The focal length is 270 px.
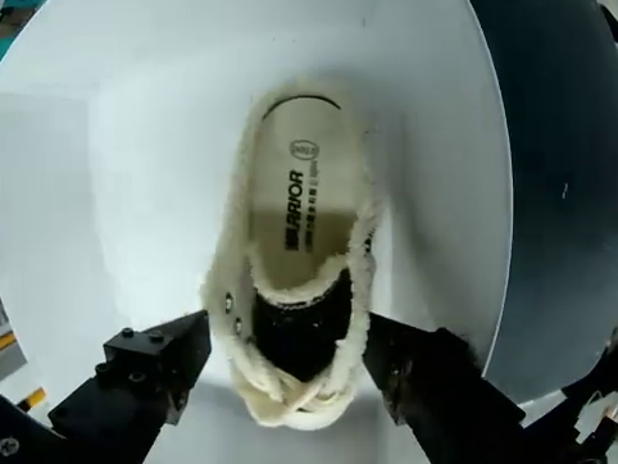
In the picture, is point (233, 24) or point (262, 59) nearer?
point (233, 24)

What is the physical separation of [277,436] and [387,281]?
7.97 inches

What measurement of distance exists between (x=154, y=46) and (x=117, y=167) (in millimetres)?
116

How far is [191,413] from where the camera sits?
245mm

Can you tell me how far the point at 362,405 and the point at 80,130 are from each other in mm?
410

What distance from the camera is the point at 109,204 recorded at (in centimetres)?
20.8

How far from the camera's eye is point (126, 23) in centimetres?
10.0

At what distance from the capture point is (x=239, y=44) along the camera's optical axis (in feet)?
0.548

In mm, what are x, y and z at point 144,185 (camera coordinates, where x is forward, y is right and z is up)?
(200, -141, 39)

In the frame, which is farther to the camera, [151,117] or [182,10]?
[151,117]

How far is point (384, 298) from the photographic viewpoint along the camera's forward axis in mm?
200

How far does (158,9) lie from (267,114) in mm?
98

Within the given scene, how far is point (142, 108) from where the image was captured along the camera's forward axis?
0.184 metres

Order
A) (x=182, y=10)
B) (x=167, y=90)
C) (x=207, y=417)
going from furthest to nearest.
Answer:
(x=207, y=417), (x=167, y=90), (x=182, y=10)

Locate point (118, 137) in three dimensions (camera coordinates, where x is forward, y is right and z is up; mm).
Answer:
(192, -172, 85)

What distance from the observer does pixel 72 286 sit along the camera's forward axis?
194mm

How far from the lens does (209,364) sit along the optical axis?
238 mm

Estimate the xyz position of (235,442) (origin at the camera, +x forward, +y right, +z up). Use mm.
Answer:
(213, -71, -223)

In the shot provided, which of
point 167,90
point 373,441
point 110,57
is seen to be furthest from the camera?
point 373,441

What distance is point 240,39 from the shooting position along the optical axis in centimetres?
16.4

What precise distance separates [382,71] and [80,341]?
37.5 centimetres

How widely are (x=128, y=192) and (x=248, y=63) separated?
0.500 feet

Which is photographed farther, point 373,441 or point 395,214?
point 373,441
